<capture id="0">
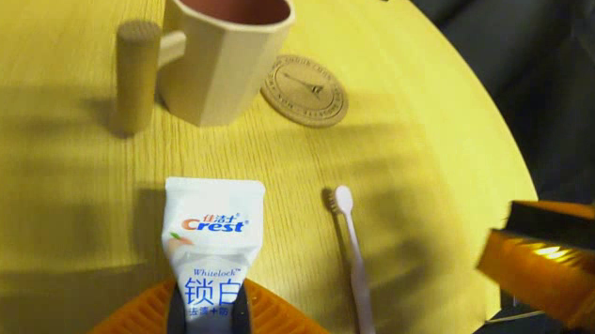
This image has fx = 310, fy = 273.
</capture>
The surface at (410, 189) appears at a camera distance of 11.3 inches.
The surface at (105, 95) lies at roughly 7.7 inches from the camera.
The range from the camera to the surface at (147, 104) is 6.2 inches.
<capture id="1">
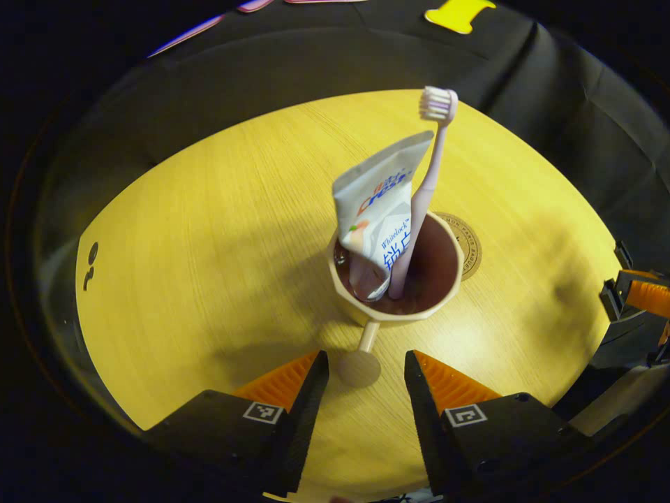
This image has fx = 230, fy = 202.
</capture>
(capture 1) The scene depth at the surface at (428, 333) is 7.5 inches.
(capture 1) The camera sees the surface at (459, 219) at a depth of 9.5 inches.
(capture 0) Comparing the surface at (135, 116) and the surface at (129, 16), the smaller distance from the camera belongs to the surface at (135, 116).
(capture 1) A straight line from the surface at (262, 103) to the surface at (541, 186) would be 22.6 inches long.
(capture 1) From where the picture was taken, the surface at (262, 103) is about 12.9 inches away.
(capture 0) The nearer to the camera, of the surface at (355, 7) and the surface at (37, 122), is the surface at (37, 122).
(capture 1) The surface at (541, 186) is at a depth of 10.7 inches.
